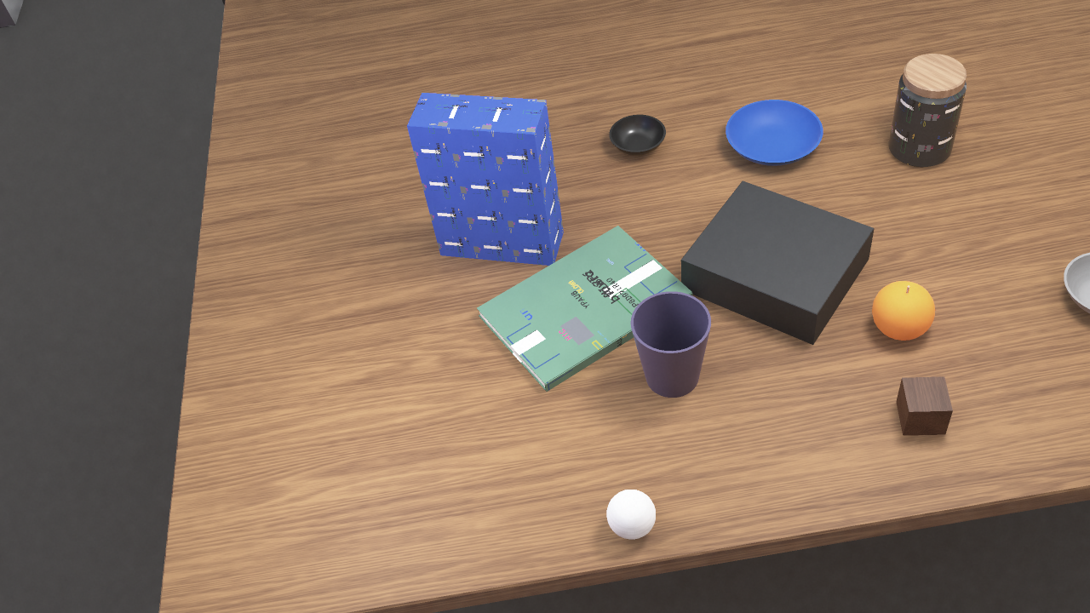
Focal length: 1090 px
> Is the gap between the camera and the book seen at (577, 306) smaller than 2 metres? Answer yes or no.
yes
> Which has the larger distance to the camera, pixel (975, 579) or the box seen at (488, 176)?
Pixel (975, 579).
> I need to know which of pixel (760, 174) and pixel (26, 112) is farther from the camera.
The more distant is pixel (26, 112).
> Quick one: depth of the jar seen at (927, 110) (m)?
I'd say 1.35 metres.
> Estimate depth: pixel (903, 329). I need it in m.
About 1.22 metres.
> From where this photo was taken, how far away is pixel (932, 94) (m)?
I'd estimate 1.34 metres.
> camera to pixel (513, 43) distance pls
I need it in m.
I'd say 1.70 metres.
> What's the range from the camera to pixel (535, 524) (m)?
Depth: 1.15 metres.
